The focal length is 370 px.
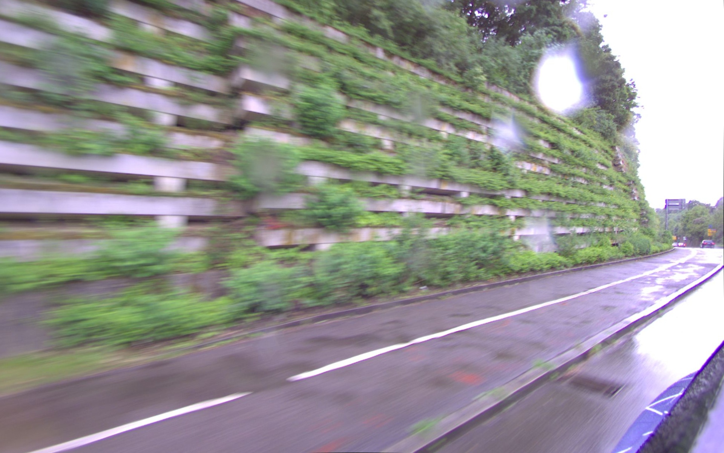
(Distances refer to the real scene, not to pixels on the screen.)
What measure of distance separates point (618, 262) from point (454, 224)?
907cm

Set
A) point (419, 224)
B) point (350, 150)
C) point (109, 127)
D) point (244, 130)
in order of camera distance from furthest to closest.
1. point (350, 150)
2. point (419, 224)
3. point (244, 130)
4. point (109, 127)

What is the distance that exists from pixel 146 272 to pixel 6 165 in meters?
2.31

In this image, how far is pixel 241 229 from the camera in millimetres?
6129

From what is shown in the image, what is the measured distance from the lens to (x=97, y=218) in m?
5.26

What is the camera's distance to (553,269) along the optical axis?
10558mm

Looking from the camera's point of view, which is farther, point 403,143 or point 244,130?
point 403,143

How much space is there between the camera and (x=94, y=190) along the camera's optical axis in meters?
5.05

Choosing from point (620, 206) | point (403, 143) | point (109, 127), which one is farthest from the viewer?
point (620, 206)

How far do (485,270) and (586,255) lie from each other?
19.6ft

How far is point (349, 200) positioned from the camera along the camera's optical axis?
655 centimetres

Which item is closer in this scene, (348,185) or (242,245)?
(242,245)

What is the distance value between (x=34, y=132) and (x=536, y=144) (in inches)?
558

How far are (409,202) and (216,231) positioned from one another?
4255 millimetres

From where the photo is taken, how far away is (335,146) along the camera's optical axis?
7.61 metres

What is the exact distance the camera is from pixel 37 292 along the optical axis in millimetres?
3994

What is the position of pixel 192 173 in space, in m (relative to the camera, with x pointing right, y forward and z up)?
(-2.66, 6.02, 0.75)

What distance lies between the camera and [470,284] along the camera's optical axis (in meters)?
7.93

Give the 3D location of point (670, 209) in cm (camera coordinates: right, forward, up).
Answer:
(2874, 3435, 111)

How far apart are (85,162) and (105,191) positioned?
0.47 m

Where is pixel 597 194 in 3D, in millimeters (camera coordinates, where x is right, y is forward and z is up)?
(10363, 16153, 1133)

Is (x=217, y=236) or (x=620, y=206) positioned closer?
(x=217, y=236)

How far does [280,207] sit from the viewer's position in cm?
617
